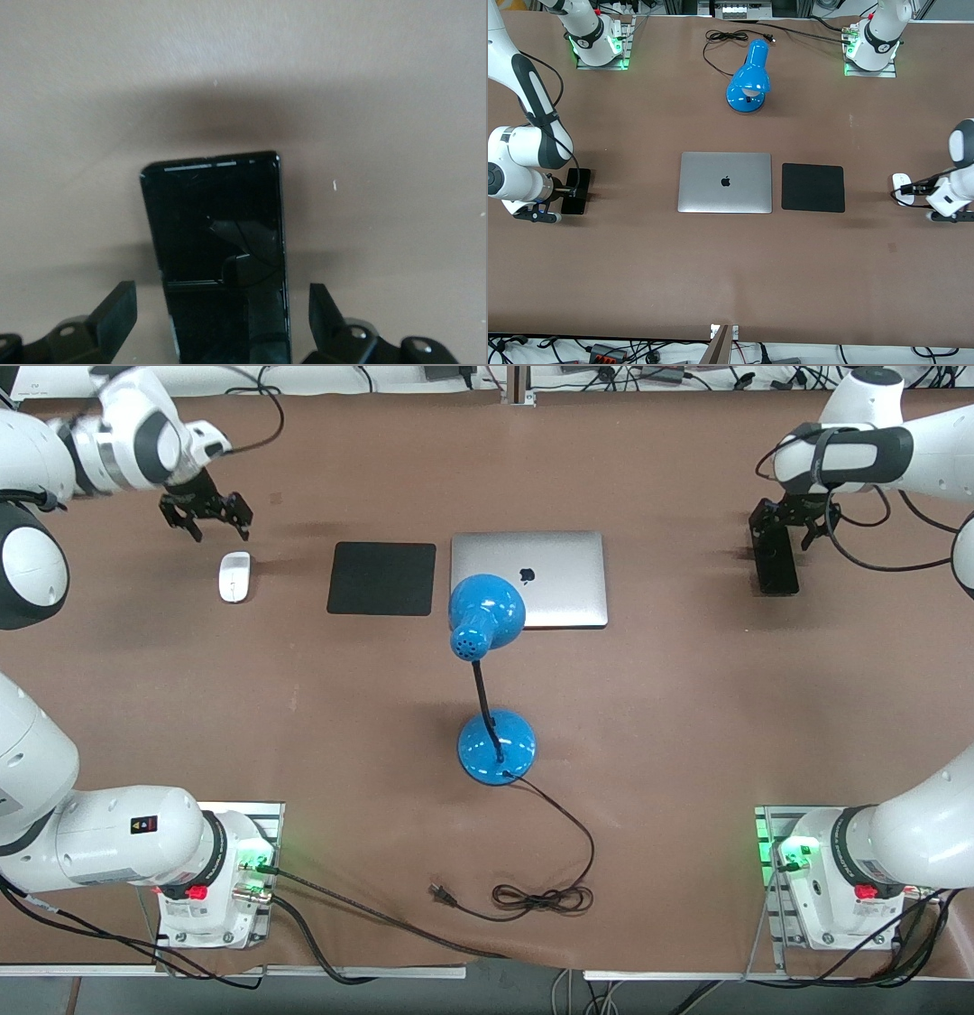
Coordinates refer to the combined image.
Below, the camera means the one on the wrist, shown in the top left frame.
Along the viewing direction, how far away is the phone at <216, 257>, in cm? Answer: 16.1 cm
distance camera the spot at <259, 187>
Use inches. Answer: 5.9 in
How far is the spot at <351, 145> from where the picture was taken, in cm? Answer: 15.4 cm
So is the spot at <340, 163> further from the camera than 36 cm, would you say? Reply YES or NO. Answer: NO
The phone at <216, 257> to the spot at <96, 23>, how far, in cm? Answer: 12.9 cm
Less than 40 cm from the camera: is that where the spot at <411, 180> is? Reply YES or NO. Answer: YES
